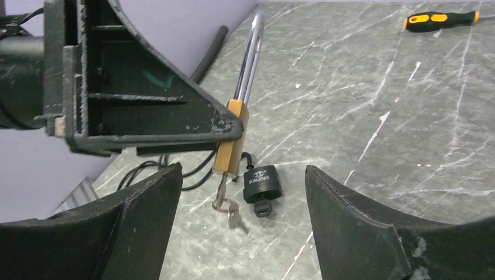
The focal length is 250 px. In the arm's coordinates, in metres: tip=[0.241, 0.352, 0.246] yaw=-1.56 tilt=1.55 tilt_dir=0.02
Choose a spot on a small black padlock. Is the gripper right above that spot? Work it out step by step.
Small black padlock: pixel (262, 185)
Going straight down, the gripper lands at: (327, 261)
Offset right in the picture ≈ -0.071 m
Offset up in the picture ≈ 0.106 m
Picture right, in the arm's axes = (cos(yaw), sin(yaw)) = (cos(-1.56), sin(-1.56)) = (0.011, -1.000)
Picture up, in the arm's axes = (-sin(yaw), cos(yaw)) = (1.000, 0.011)
Move = offset right · picture right + offset up · picture up = -0.071 · (0.011, -1.000) + 0.106 · (1.000, 0.011) = (0.105, 0.072) m
Target = tip + move = (0.241, 0.352) + (0.105, 0.072) = (0.346, 0.424) m
Distance to move = √(0.105² + 0.072²) = 0.127 m
Lined up (within 0.02 m)? 0.127 ≥ 0.02, so no
